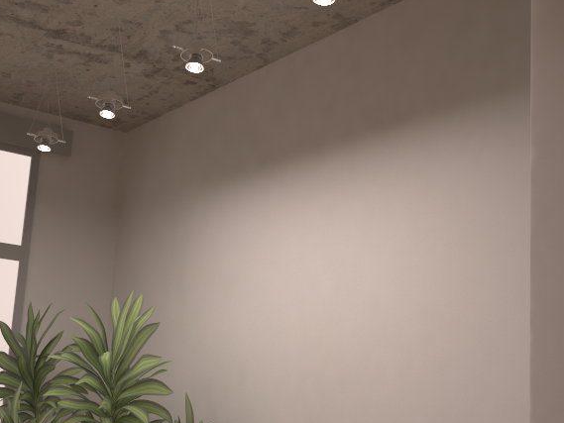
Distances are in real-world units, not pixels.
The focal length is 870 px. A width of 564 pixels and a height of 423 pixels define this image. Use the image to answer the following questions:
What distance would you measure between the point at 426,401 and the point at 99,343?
1.53m

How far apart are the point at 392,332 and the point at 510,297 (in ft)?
1.99

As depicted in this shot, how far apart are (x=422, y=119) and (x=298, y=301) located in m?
1.06

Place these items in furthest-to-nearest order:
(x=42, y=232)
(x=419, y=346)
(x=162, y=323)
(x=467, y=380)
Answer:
1. (x=42, y=232)
2. (x=162, y=323)
3. (x=419, y=346)
4. (x=467, y=380)

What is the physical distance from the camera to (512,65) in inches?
131

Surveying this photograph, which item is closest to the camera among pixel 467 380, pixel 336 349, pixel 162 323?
pixel 467 380

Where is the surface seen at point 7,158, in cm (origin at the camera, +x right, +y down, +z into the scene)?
(-176, -34, 551)

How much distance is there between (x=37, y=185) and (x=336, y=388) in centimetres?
274

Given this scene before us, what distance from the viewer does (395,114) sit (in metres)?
3.81

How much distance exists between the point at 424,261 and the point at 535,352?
4.49ft

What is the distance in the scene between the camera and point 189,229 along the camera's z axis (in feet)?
16.7

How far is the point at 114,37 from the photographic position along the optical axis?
14.6ft

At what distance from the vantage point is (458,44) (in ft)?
11.8

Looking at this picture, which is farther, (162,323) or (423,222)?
(162,323)

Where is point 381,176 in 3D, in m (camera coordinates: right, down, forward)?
(0.43, -0.15, 3.82)

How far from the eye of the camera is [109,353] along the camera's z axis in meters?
3.84

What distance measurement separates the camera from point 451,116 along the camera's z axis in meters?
3.54

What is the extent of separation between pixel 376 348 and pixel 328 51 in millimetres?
1501

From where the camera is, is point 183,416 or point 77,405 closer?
point 77,405

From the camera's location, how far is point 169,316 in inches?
201

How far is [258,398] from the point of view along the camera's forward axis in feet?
14.0

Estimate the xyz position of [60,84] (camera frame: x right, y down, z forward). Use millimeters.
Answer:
(-1320, -758, 5179)

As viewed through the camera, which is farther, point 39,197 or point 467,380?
point 39,197
